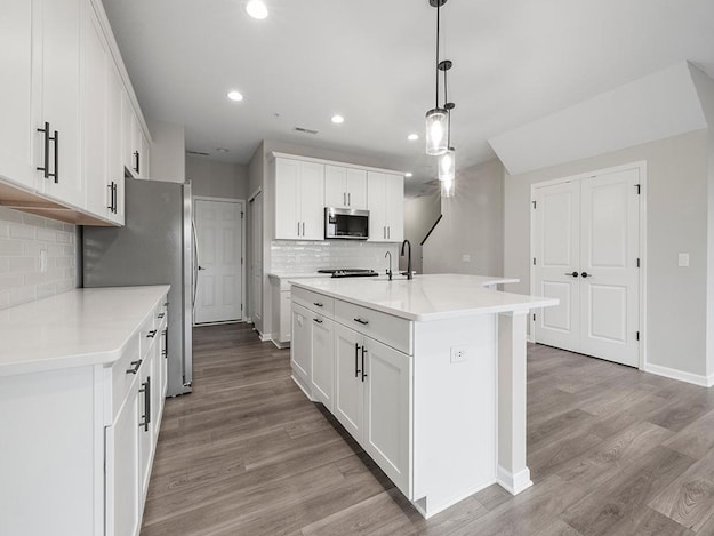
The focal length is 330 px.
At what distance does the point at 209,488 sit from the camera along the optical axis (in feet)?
5.47

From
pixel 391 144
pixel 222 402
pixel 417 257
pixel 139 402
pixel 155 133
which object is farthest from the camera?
pixel 417 257

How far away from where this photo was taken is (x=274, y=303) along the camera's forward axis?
446 centimetres

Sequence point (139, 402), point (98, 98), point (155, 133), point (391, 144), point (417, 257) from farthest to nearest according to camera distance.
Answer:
point (417, 257)
point (391, 144)
point (155, 133)
point (98, 98)
point (139, 402)

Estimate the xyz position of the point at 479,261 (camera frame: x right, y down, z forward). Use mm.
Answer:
(2081, -115, 5608)

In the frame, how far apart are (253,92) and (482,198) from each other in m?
3.92

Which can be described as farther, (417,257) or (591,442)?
(417,257)

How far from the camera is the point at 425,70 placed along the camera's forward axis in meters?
2.81

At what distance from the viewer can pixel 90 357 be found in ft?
2.74

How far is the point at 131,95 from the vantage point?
2.71 m

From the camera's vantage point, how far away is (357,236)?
492cm

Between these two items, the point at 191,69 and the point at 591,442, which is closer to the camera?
the point at 591,442

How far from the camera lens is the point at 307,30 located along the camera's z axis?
2330 millimetres

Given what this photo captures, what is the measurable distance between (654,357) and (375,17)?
402 centimetres

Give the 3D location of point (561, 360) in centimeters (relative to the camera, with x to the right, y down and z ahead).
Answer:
(229, 104, 370)

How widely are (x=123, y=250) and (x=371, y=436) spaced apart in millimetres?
2270

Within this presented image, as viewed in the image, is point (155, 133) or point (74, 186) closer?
point (74, 186)

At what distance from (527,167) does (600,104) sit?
1.19m

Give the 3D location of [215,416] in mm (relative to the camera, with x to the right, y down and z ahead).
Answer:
(-1024, 1076, 2408)

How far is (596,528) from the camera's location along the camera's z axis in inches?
55.7

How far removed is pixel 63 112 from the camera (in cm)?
142

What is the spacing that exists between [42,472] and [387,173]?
16.4 feet

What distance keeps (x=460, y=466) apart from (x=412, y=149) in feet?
14.2
